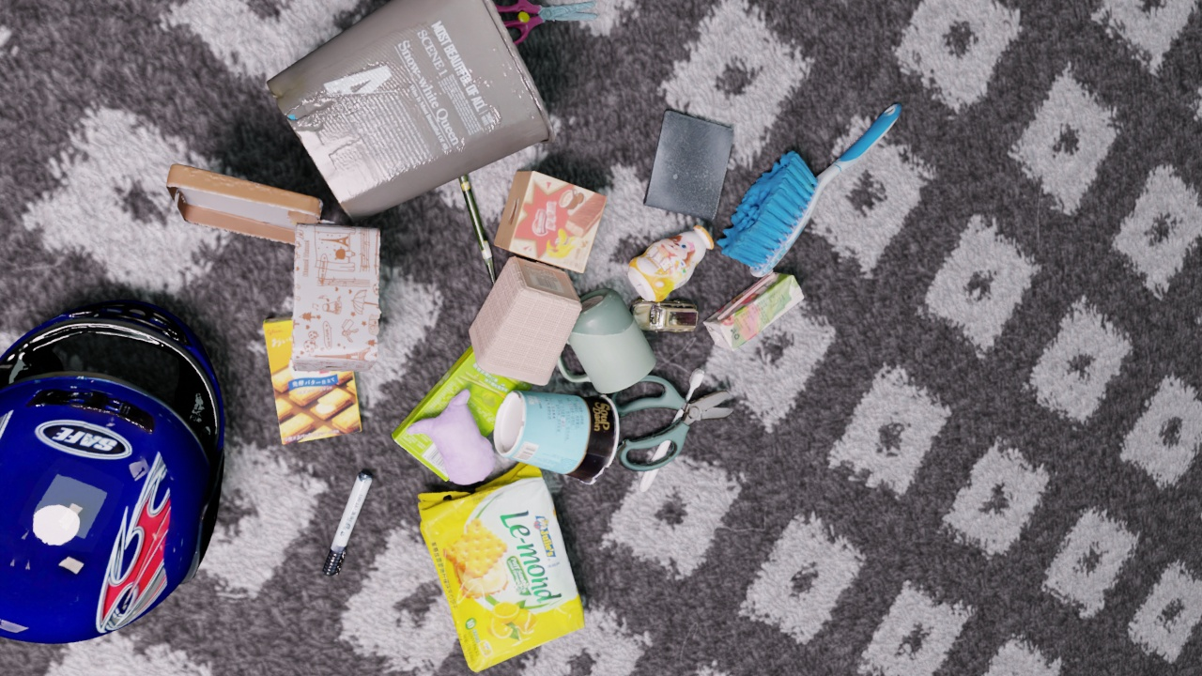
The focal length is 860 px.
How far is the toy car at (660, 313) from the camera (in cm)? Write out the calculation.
Edges: (632, 315), (698, 316)
Real size: about 8.3 cm
Size in the image = sqrt((698 - 632)^2 + (316 - 315)^2) = 66 px
Depth = focal length * real size / size in the image = 860 * 8.3 / 66 = 108.2 cm
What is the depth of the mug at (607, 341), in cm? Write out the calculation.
Edges: (607, 288), (607, 394)
Real size: about 12.8 cm
Size in the image = 394 - 288 = 106 px
Depth = focal length * real size / size in the image = 860 * 12.8 / 106 = 103.8 cm
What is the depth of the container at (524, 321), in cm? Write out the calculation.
Edges: (550, 265), (499, 375)
Real size: about 13.7 cm
Size in the image = sqrt((550 - 499)^2 + (375 - 265)^2) = 121 px
Depth = focal length * real size / size in the image = 860 * 13.7 / 121 = 97.4 cm
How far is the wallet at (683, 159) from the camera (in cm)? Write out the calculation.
Edges: (701, 117), (678, 213)
Real size: about 12.2 cm
Size in the image = sqrt((701 - 678)^2 + (213 - 117)^2) = 99 px
Depth = focal length * real size / size in the image = 860 * 12.2 / 99 = 106.0 cm
